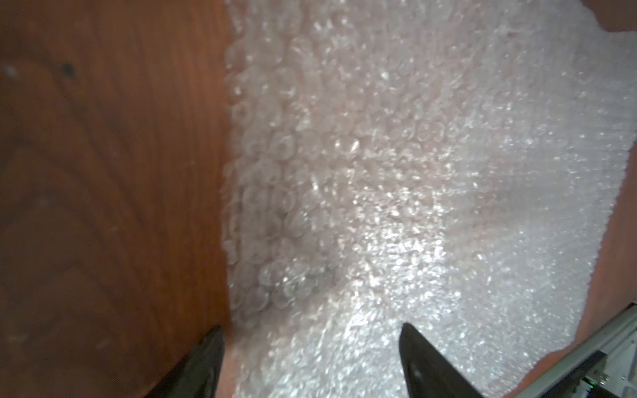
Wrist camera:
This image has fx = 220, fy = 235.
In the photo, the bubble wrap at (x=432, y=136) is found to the right of the gripper.
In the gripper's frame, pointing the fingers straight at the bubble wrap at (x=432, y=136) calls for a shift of 6 centimeters to the right and 7 centimeters up.
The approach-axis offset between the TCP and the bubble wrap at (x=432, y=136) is 5 centimeters.
